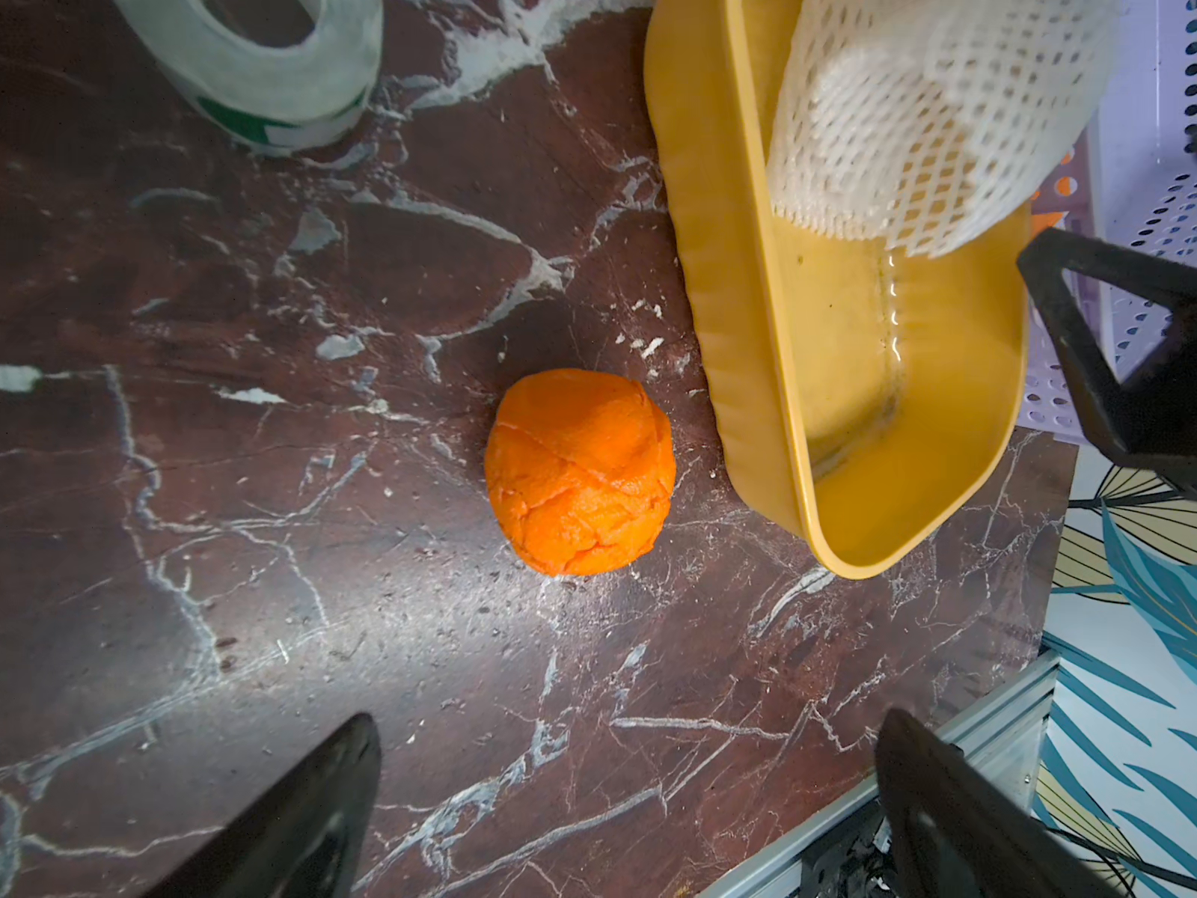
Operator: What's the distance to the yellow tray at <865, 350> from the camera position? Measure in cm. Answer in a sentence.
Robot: The camera is separated from the yellow tray at <865, 350> by 28.7 centimetres.
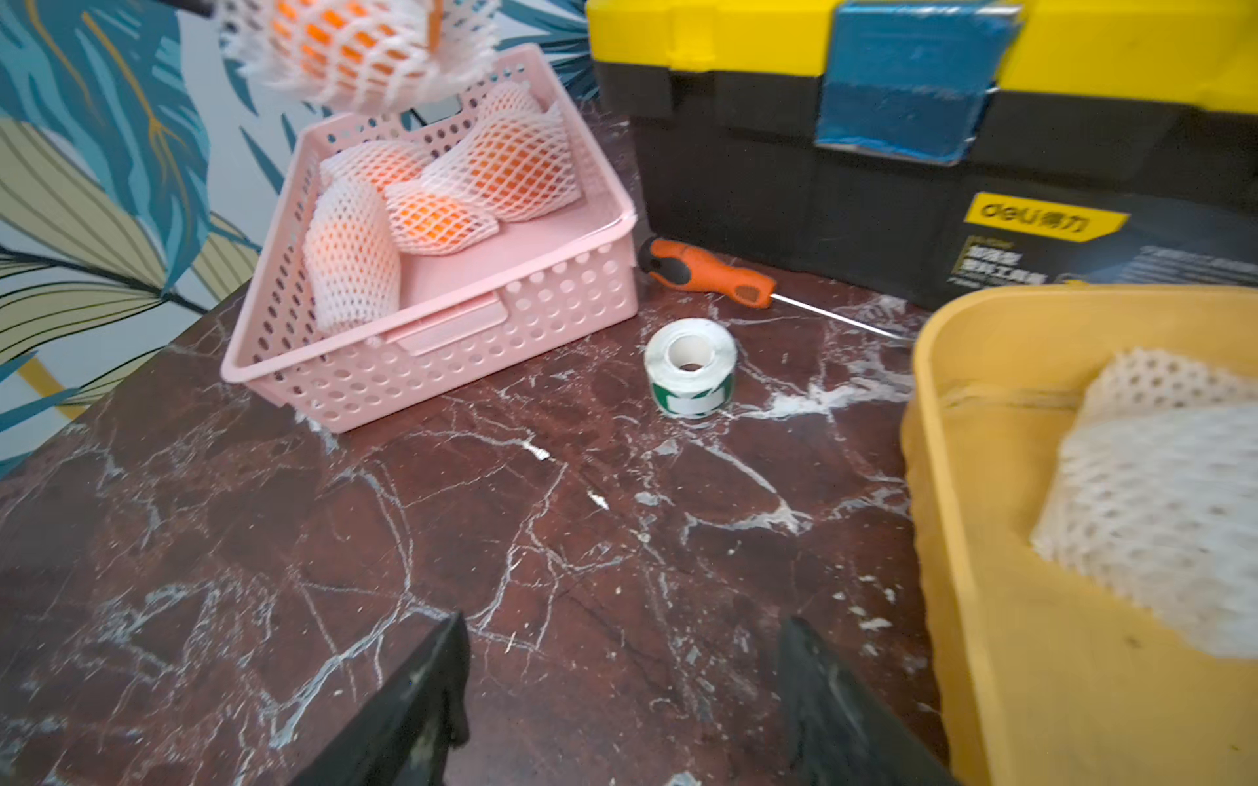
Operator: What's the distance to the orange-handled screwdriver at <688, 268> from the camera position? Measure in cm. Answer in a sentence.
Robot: The camera is separated from the orange-handled screwdriver at <688, 268> by 31.0 centimetres.
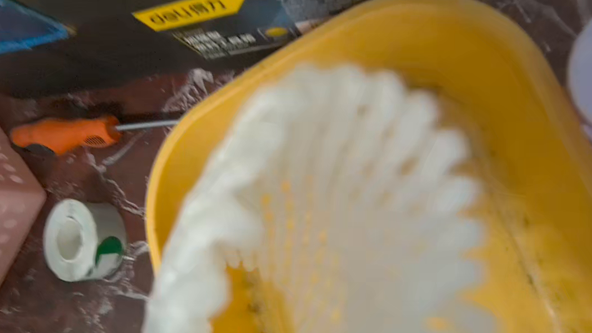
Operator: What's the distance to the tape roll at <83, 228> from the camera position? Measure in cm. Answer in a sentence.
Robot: The camera is separated from the tape roll at <83, 228> by 25.7 centimetres.
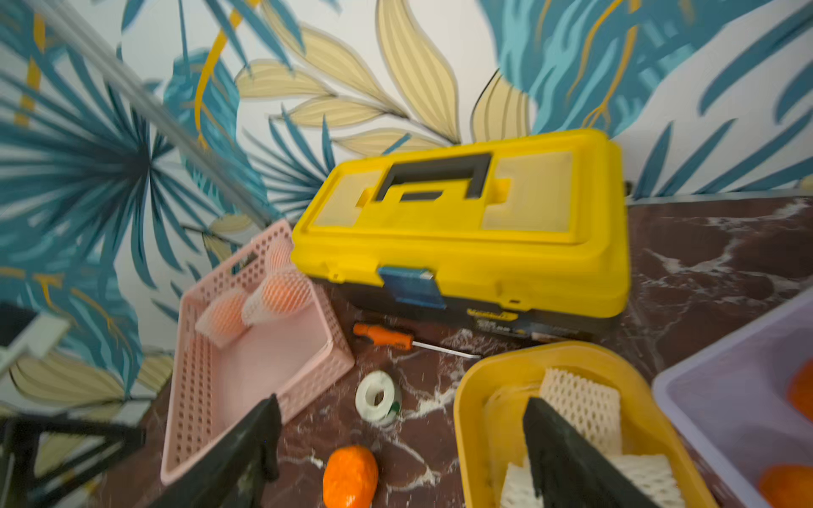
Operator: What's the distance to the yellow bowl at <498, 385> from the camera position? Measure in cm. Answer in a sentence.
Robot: The camera is separated from the yellow bowl at <498, 385> by 31.7 centimetres.
